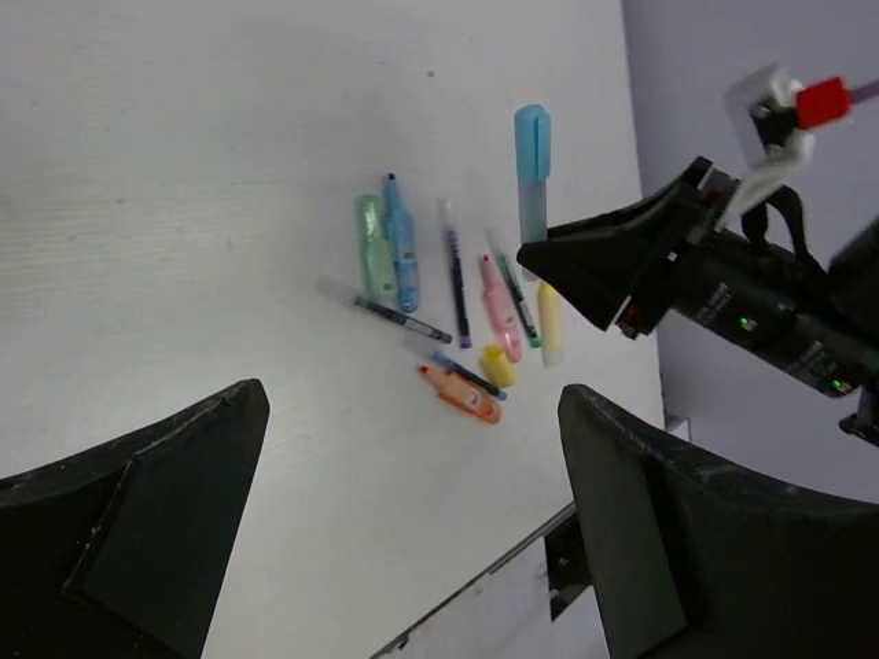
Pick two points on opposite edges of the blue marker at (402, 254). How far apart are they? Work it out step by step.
True span ≈ 11.6 cm
Edges: (393, 174), (409, 312)
Apparent span = √((409 − 393)² + (312 − 174)²) = 139 px
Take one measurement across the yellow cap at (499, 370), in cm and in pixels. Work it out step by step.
True span ≈ 4.4 cm
Edges: (487, 348), (508, 387)
Apparent span = √((508 − 487)² + (387 − 348)²) = 44 px
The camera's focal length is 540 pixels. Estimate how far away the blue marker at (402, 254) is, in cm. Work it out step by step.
Depth = focal length × true span / apparent span = 540 × 11.6 / 139 = 45.1 cm
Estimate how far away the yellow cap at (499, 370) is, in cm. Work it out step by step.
Depth = focal length × true span / apparent span = 540 × 4.4 / 44 = 54.0 cm
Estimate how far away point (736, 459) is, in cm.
82.1
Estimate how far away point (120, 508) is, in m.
0.083
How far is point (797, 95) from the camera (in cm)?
24.5
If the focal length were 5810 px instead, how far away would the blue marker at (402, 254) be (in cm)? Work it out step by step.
Depth = focal length × true span / apparent span = 5810 × 11.6 / 139 = 484.9 cm
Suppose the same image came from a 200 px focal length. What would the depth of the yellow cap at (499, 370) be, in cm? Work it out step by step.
Depth = focal length × true span / apparent span = 200 × 4.4 / 44 = 20.0 cm
